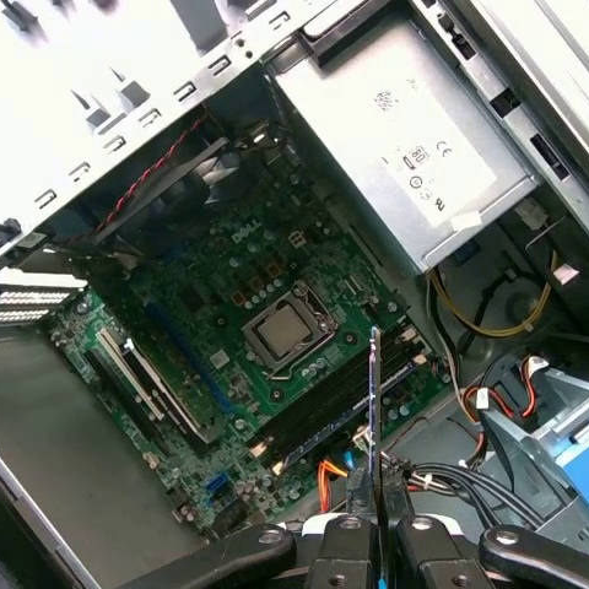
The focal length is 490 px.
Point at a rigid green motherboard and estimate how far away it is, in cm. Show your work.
Position in the image: (220, 349)
Edge pixels: (120, 427), (365, 255)
Size in pixels = √((365 - 120)² + (427 - 255)²) = 299 px
True size ≈ 24.4 cm
Distance = focal length · true size / size in pixels = 490 · 24.4 / 299 = 40.0 cm
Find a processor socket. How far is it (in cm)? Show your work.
Position in the image: (296, 324)
Edge pixels: (256, 353), (322, 303)
Size in pixels = √((322 - 256)² + (353 - 303)²) = 83 px
True size ≈ 6.6 cm
Distance = focal length · true size / size in pixels = 490 · 6.6 / 83 = 39.0 cm
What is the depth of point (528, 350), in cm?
39.7
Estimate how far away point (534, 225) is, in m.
0.316
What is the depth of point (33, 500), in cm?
24.8
